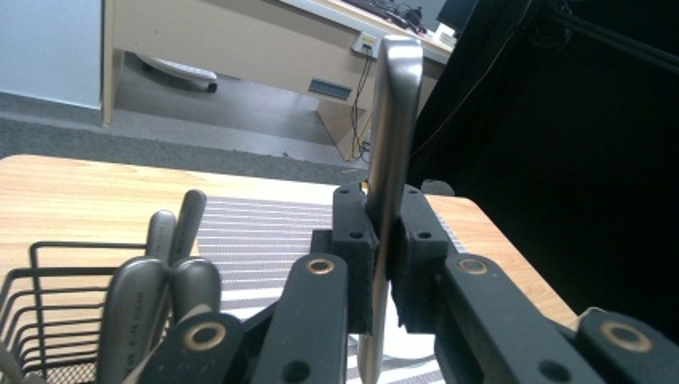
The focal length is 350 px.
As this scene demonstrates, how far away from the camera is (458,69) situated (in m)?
1.518

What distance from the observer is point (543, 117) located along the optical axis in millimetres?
1411

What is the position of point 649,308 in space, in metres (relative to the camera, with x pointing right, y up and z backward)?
(0.965, -0.365, -1.071)

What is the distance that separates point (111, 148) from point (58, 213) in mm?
1128

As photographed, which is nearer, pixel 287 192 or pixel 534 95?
pixel 287 192

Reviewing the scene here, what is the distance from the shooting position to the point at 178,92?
5.970 ft

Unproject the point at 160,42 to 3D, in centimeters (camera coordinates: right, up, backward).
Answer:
(-67.4, 56.2, -130.1)

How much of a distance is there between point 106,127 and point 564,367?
1.674 m

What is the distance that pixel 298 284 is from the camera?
0.066 m

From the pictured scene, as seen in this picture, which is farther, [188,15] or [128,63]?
[128,63]

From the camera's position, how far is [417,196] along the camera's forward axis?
100 millimetres

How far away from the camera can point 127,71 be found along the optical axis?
1772 mm

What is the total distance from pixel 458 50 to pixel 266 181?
1255 millimetres

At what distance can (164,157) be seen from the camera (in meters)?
1.384

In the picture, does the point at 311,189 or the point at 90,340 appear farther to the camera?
the point at 311,189

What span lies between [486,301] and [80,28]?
1.525 m

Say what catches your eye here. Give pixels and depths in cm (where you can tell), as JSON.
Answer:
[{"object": "basket", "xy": [32, 304]}, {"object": "table knife", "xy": [391, 160], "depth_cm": 7.9}]

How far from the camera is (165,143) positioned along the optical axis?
1.458 m
